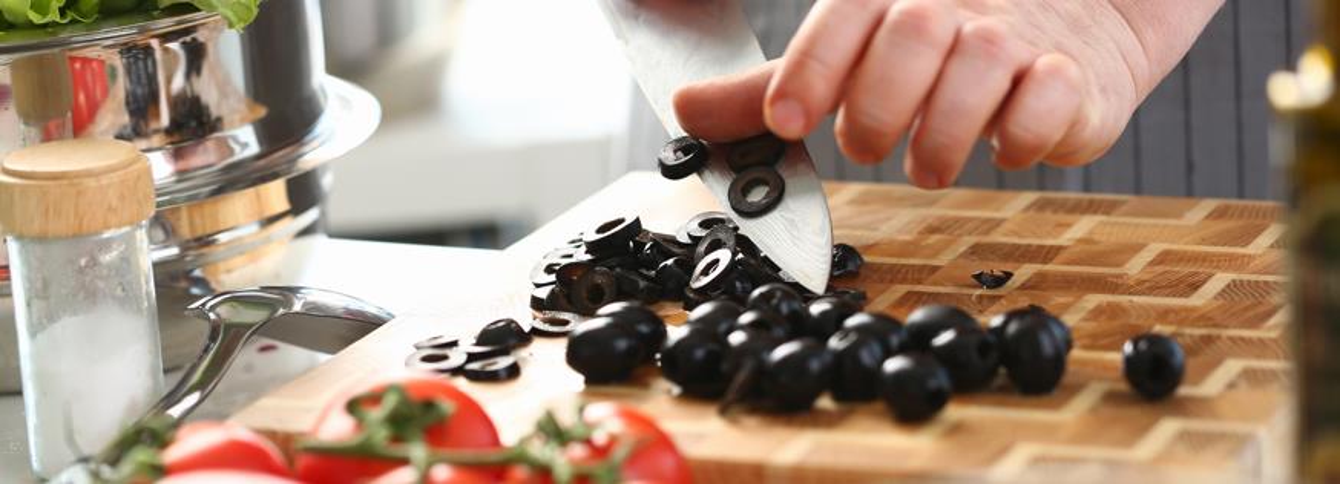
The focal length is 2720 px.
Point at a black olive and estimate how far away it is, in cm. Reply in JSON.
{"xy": [936, 323], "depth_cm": 71.4}
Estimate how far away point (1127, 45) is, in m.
0.891
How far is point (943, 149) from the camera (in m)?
0.790
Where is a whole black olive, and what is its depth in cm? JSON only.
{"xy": [1031, 316], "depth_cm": 71.9}
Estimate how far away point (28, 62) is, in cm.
80.7
